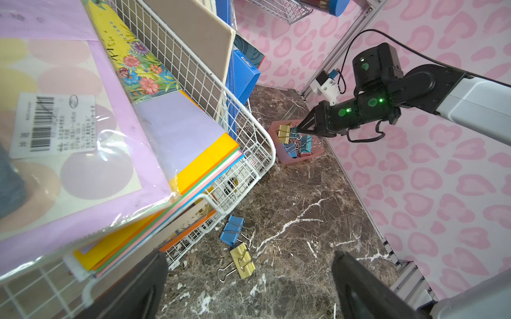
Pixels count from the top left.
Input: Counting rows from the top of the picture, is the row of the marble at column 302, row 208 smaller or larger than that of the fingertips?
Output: Smaller.
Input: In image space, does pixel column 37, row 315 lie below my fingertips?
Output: Yes.
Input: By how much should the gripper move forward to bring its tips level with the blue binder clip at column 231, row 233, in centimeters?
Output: 18.8 cm.
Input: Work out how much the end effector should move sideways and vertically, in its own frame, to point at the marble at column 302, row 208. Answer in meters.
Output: 0.142 m to the right, then 0.241 m down.
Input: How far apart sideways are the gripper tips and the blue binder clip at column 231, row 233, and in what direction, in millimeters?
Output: 35 mm to the left.
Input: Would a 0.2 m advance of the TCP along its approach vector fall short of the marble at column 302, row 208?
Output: Yes.
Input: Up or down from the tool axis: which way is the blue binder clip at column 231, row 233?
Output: Down.
